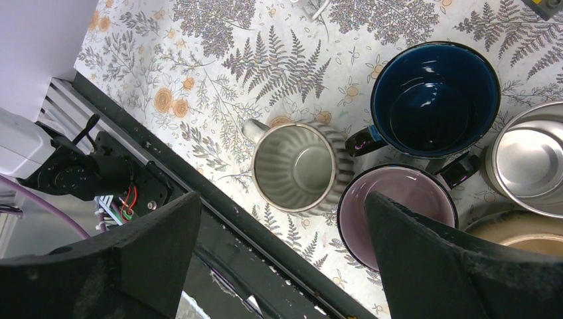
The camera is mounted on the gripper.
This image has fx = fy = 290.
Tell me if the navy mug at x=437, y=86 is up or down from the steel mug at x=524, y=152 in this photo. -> Up
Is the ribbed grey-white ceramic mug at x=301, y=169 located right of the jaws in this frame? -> Yes
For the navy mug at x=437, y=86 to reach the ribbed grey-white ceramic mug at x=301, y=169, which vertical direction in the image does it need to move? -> Down
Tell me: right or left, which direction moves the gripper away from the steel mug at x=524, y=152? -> Left
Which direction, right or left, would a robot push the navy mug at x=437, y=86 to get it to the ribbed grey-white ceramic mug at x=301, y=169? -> Left
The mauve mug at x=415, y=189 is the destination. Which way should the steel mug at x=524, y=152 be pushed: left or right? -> Left
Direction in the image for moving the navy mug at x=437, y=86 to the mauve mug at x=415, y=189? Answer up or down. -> Down
